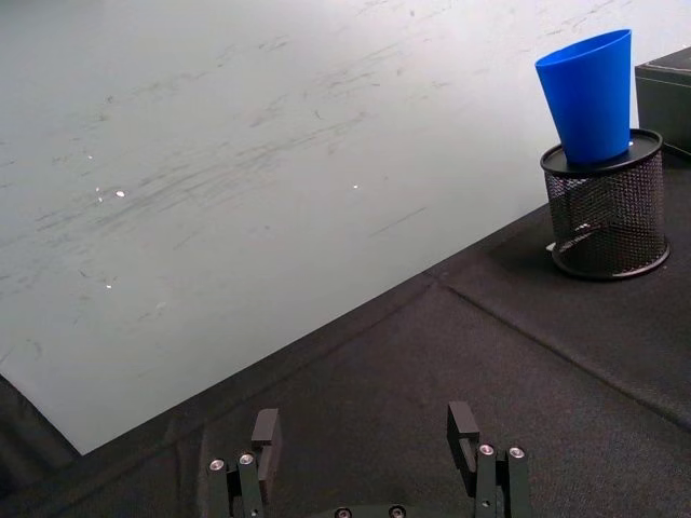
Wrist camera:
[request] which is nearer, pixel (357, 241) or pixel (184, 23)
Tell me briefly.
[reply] Going with pixel (184, 23).
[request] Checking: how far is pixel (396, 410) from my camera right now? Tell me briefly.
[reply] 0.309 m or so.
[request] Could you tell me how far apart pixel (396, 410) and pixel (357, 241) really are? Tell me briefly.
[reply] About 0.435 m apart.
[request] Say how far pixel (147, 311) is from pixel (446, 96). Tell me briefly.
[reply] They're about 0.583 m apart.
